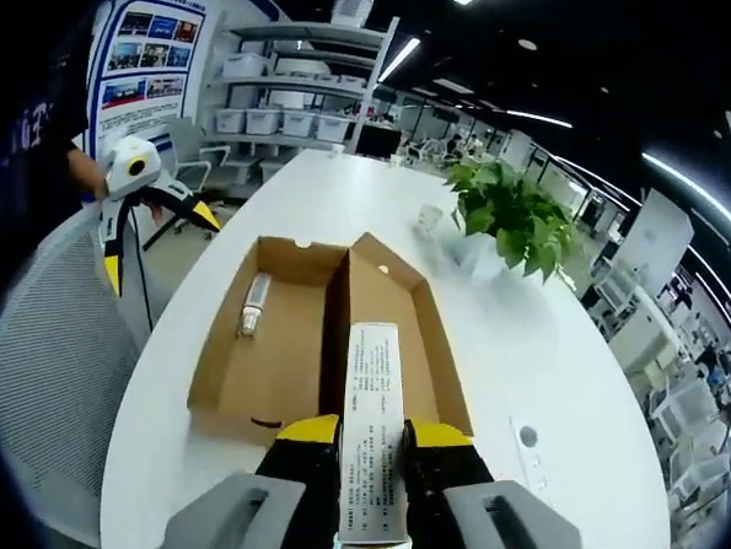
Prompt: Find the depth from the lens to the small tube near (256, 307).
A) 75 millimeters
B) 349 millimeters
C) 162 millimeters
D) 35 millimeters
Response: B) 349 millimeters

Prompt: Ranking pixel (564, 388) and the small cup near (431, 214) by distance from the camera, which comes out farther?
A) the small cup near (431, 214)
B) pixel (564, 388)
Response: A) the small cup near (431, 214)

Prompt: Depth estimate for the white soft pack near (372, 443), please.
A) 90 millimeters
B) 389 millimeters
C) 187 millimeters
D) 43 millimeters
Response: A) 90 millimeters

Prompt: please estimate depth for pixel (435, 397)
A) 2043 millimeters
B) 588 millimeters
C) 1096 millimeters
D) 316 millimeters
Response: D) 316 millimeters

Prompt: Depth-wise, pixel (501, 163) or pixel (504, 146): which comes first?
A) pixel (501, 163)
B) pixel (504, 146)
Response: A) pixel (501, 163)

